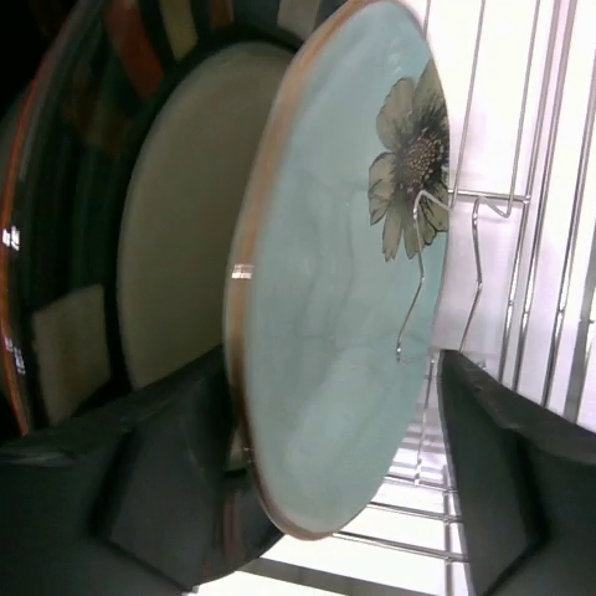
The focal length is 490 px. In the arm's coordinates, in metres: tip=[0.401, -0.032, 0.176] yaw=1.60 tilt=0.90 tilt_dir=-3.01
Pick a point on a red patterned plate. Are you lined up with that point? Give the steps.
Red patterned plate: at (86, 149)
Where the gripper would land, going straight down: (343, 354)
Error right in the picture ≈ -0.049 m
Error up in the picture ≈ 0.049 m
Picture right, in the arm's axes = (cos(yaw), sin(yaw)) = (cos(1.60), sin(1.60)) = (-0.029, 1.000)
Picture up, in the arm's axes = (-sin(yaw), cos(yaw)) = (-1.000, -0.029)
Move = error right × picture right + error up × picture up = -0.049 × (-0.029, 1.000) + 0.049 × (-1.000, -0.029) = (-0.048, -0.050) m
Goal = tip + move = (0.401, -0.032) + (-0.048, -0.050) = (0.353, -0.082) m
Length of the move = √((-0.048)² + (-0.050)²) = 0.069 m
Lined up (within 0.02 m)? 0.069 ≥ 0.02, so no
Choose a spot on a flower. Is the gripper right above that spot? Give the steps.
Flower: at (420, 157)
Where the gripper would land, going straight down: (343, 354)
Error right in the picture ≈ 0.024 m
Error up in the picture ≈ 0.075 m
Picture right, in the arm's axes = (cos(yaw), sin(yaw)) = (cos(1.60), sin(1.60)) = (-0.029, 1.000)
Picture up, in the arm's axes = (-sin(yaw), cos(yaw)) = (-1.000, -0.029)
Move = error right × picture right + error up × picture up = 0.024 × (-0.029, 1.000) + 0.075 × (-1.000, -0.029) = (-0.076, 0.022) m
Goal = tip + move = (0.401, -0.032) + (-0.076, 0.022) = (0.325, -0.010) m
Length of the move = √((-0.076)² + 0.022²) = 0.079 m
Lined up (within 0.02 m)? 0.079 ≥ 0.02, so no
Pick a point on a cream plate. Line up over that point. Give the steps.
Cream plate: at (179, 211)
Where the gripper would land, going straight down: (343, 354)
Error right in the picture ≈ -0.043 m
Error up in the picture ≈ 0.041 m
Picture right, in the arm's axes = (cos(yaw), sin(yaw)) = (cos(1.60), sin(1.60)) = (-0.029, 1.000)
Picture up, in the arm's axes = (-sin(yaw), cos(yaw)) = (-1.000, -0.029)
Move = error right × picture right + error up × picture up = -0.043 × (-0.029, 1.000) + 0.041 × (-1.000, -0.029) = (-0.040, -0.044) m
Goal = tip + move = (0.401, -0.032) + (-0.040, -0.044) = (0.361, -0.076) m
Length of the move = √((-0.040)² + (-0.044)²) = 0.059 m
Lined up before moving (within 0.02 m)? 0.059 ≥ 0.02, so no
